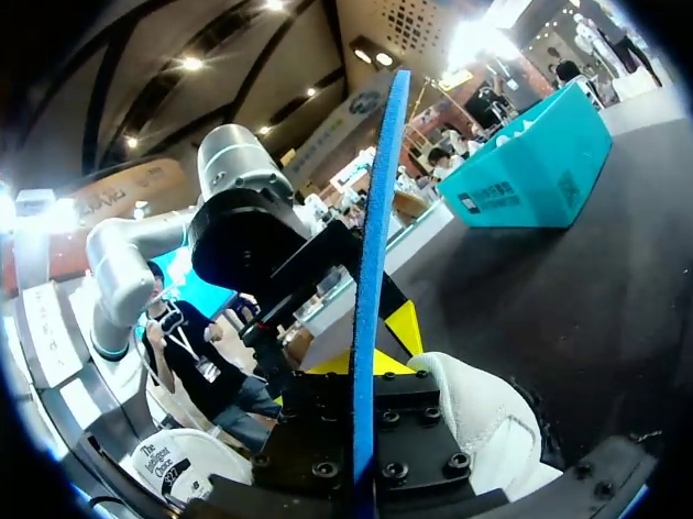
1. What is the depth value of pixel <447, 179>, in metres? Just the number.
0.47
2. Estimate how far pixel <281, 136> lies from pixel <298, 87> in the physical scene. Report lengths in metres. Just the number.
1.62
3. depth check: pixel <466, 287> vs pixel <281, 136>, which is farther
pixel <281, 136>
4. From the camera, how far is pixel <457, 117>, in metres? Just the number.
4.86
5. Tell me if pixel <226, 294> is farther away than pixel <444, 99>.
no
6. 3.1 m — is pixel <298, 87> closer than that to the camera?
no
